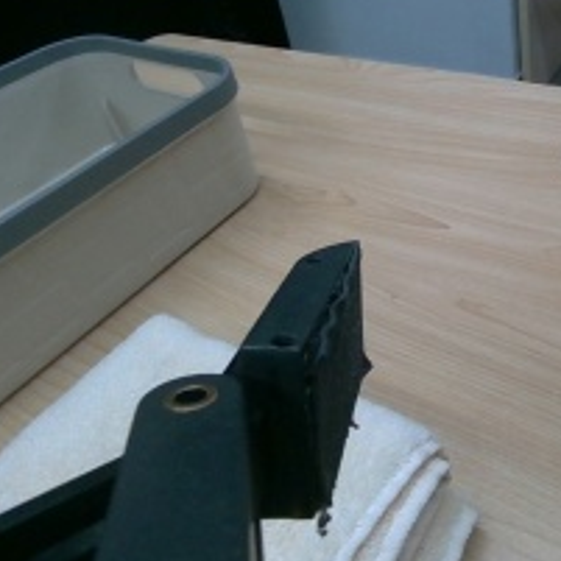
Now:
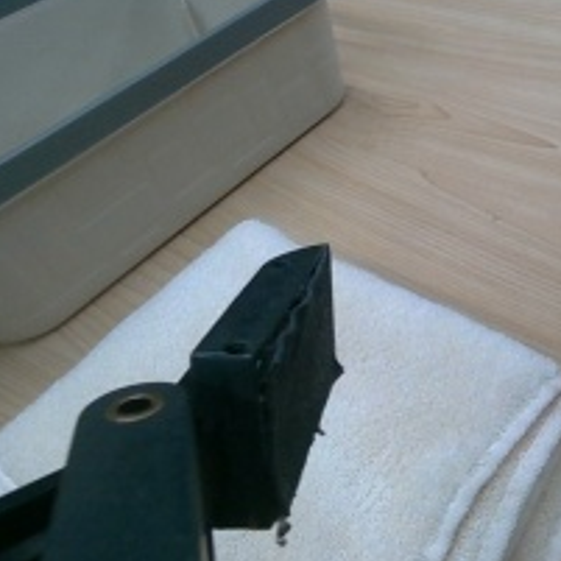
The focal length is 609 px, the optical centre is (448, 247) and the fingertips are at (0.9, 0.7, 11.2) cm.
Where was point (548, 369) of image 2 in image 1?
[419, 437]
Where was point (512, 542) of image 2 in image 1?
out of view
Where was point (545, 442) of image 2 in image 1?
[416, 502]
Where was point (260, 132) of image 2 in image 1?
[176, 226]
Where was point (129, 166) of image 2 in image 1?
[45, 268]
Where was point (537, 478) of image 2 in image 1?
[408, 535]
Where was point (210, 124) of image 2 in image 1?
[126, 223]
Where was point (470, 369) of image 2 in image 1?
[351, 441]
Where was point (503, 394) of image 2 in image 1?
[381, 461]
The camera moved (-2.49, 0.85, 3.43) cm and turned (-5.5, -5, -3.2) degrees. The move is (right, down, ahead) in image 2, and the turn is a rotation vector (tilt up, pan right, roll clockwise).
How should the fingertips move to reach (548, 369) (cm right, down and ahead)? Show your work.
Same point in image 1: (419, 437)
Lens distortion: small
Corrected for the turn = (419, 437) rotated by (5.5, 5, 3.2) degrees = (464, 374)
Parallax in x = 464 − 548 = -84 px
Pixels from centre = 464 − 448 = 16 px
Depth = (focal length × move right − pixels from centre × move ahead) ÷ parallax = (609 × (-2.49) − 16 × 3.43) ÷ (-84) = (-1516.41 − 54.88) ÷ (-84) = -1571.29 ÷ (-84) = 18.7 cm
Right of the camera = (x − centre x) × depth ÷ focal length = (548 − 448) × 18.7 ÷ 609 = 3.1 cm
Down from the camera = (y − centre y) × depth ÷ focal length = (369 − 247) × 18.7 ÷ 609 = 3.7 cm
Offset = (right, down, depth) − fingertips = (3.1, 3.7, 18.7) − (0.9, 0.7, 11.2) = (2.2, 3.0, 7.5) cm
Would closing now pinch that exact spot? no
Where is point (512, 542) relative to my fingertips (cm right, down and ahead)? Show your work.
Same point in image 1: out of view, so can't triangulate
Depth by eye ≈ 16.7 cm
Right of the camera = (x − centre x) × depth ÷ focal length = (512 − 448) × 16.7 ÷ 609 = 1.8 cm
Down from the camera = (y − centre y) × depth ÷ focal length = (542 − 247) × 16.7 ÷ 609 = 8.1 cm
Offset = (right, down, depth) − fingertips = (1.8, 8.1, 16.7) − (0.9, 0.7, 11.2) = (0.9, 7.4, 5.5) cm
Would closing now pinch that exact spot? no
